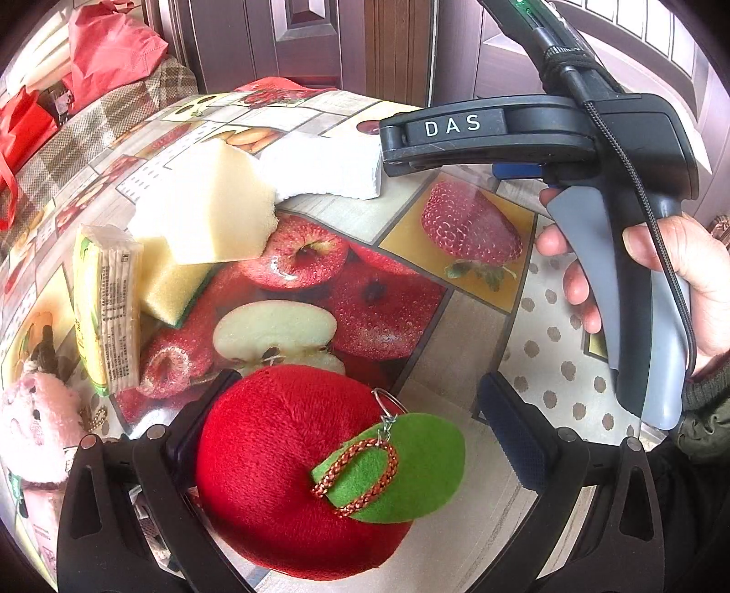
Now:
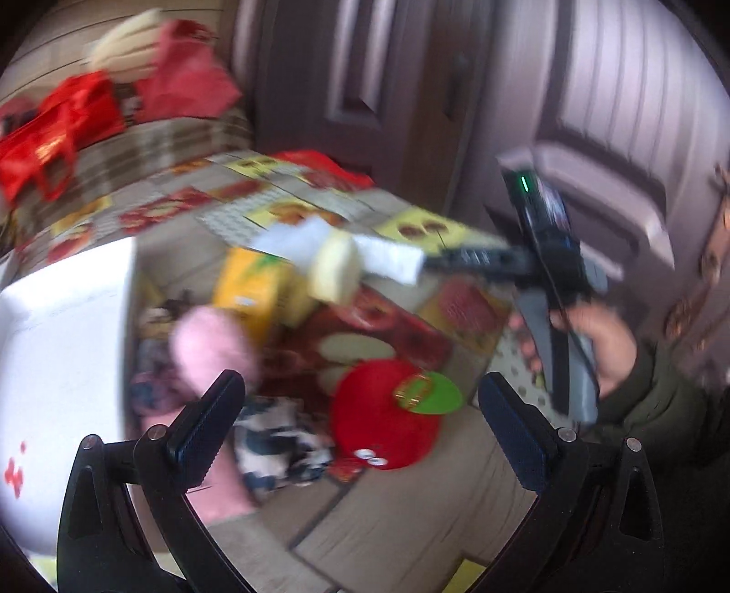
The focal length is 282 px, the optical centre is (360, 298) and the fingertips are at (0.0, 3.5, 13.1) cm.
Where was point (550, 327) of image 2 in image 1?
[615, 253]
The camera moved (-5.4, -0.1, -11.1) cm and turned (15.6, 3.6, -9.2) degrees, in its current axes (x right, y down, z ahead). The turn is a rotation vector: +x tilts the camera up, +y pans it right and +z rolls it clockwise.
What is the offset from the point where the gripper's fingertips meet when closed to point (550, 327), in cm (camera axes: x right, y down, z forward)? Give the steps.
In image 1: (615, 253)
Lens distortion: too large to triangulate
Estimated depth ≈ 19.0 cm
Right of the camera ≈ 15.4 cm
Down from the camera ≈ 2.3 cm
Offset = (right, down, depth) − fingertips = (15.4, 2.3, 19.0) − (0.0, 3.5, 13.1) = (15.4, -1.2, 5.9) cm
Between the fingers? no
